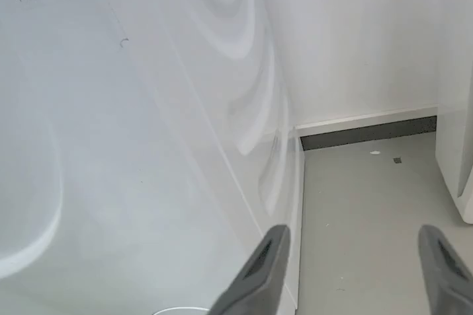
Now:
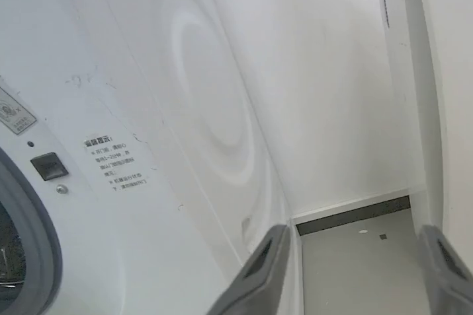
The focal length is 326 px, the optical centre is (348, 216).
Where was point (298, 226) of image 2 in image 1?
[302, 138]
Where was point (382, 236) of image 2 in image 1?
[397, 160]
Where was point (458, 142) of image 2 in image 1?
out of view
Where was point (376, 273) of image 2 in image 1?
[386, 199]
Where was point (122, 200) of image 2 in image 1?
[34, 30]
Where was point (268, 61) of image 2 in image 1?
out of view
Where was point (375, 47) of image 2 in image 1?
out of view
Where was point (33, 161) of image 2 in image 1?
out of view
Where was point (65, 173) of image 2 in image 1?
out of view
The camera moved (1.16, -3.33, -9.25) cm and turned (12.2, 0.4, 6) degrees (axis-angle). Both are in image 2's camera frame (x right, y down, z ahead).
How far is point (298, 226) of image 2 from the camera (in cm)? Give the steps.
In image 1: (302, 138)
Lens distortion: small
Without the rotation = (302, 138) rotated by (-12.2, -0.4, -6) degrees = (297, 214)
Shift in y = 214 - 226 = -12 px
Pixels from centre = 214 - 216 = -2 px
Depth = (focal length * move down - pixels from centre * move ahead) / shift = (326 * (-3.33) - (-2) * (-9.25)) / (-12) = (-1085.58 - 18.5) / (-12) = -1104.08 / (-12) = 92.0 cm
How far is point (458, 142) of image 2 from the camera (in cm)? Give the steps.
In image 1: out of view, so can't triangulate
Estimated depth ≈ 46.8 cm
